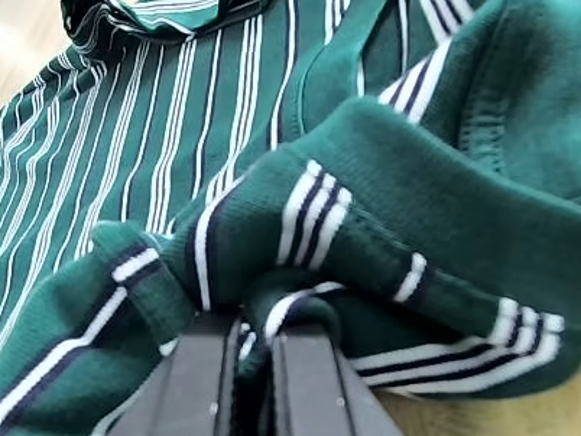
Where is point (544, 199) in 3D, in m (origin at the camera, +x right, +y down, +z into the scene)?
(0.046, -0.003, 0.086)

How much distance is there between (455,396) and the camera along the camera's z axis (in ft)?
0.288

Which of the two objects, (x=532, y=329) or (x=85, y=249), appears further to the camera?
(x=85, y=249)

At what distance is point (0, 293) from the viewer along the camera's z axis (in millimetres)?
197

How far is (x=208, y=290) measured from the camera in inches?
3.57

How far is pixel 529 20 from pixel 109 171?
0.574 ft

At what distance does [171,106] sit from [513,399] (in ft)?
0.597

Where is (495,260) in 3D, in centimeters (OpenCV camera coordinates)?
(3.8, 0.8, 8.6)

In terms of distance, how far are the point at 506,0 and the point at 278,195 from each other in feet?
0.229

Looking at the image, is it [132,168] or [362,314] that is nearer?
[362,314]

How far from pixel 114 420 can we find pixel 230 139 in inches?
4.46

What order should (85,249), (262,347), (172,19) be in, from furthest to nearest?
(172,19) → (85,249) → (262,347)

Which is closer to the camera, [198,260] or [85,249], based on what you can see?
[198,260]

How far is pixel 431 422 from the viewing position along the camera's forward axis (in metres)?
0.094

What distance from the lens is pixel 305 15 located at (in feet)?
0.634

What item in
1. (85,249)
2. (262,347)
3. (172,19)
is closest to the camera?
(262,347)

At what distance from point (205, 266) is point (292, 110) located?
0.081 m

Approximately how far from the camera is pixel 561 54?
0.107m

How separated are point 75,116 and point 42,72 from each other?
82 millimetres

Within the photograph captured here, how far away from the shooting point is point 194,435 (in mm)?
56

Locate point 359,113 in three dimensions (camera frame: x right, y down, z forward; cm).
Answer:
(1.4, -2.1, 9.5)

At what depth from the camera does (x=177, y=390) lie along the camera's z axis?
0.207 ft

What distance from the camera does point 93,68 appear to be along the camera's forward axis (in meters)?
0.276
